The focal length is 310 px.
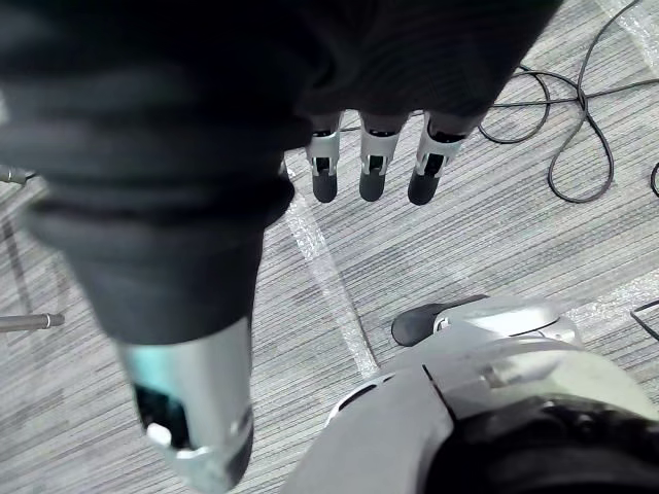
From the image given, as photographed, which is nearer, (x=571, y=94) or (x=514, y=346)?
(x=514, y=346)

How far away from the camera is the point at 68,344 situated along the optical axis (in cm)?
78.7

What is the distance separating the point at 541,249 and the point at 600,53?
1.223ft

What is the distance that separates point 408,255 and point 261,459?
517 mm

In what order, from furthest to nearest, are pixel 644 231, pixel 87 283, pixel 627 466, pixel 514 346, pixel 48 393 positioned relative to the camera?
pixel 48 393
pixel 644 231
pixel 514 346
pixel 627 466
pixel 87 283

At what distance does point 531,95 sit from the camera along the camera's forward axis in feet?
1.89

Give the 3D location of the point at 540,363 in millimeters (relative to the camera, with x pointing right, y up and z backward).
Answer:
(98, -47, -138)

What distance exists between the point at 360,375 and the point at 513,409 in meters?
0.53

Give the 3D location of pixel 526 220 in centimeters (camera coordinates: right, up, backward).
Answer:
(36.9, 6.8, -55.8)

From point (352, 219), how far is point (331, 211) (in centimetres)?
5.0

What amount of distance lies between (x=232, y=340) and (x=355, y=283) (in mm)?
570

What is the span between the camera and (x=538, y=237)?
55.0 cm

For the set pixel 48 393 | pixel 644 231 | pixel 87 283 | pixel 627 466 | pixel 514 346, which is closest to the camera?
pixel 87 283

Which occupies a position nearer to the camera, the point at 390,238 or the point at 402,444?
the point at 402,444

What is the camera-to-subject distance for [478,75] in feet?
0.24

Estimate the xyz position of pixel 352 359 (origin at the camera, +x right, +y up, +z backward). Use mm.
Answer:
(63, -201, -617)

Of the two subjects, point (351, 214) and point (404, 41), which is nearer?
point (404, 41)

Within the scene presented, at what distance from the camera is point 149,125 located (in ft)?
0.14

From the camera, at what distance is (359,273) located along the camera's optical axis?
630 millimetres

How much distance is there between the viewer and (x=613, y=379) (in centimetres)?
13.7

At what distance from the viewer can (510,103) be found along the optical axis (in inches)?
23.04

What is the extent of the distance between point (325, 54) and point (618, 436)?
0.447 ft

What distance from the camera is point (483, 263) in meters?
0.57
